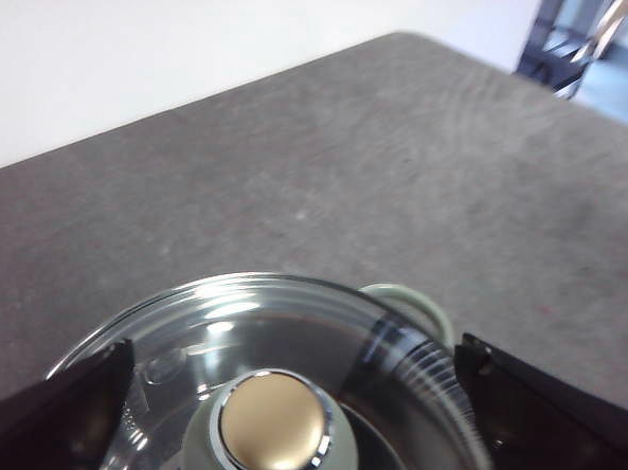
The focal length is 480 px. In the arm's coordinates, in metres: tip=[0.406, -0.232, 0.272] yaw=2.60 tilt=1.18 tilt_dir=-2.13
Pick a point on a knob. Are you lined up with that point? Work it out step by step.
Knob: at (273, 429)
Where the gripper would land, going straight down: (289, 450)
Error right in the image ≈ -0.006 m
Error up in the image ≈ 0.008 m
Image right, in the arm's axes = (cos(yaw), sin(yaw)) = (cos(2.60), sin(2.60)) = (-0.857, 0.516)
Image up, in the arm's axes = (-sin(yaw), cos(yaw)) = (-0.516, -0.857)
Move = error right × image right + error up × image up = -0.006 × (-0.857, 0.516) + 0.008 × (-0.516, -0.857) = (0.001, -0.010) m
Goal = tip + move = (0.406, -0.232) + (0.001, -0.010) = (0.407, -0.242) m
Distance to move = √(0.001² + (-0.010)²) = 0.010 m
Lined up (within 0.02 m)? 0.010 < 0.02, so yes
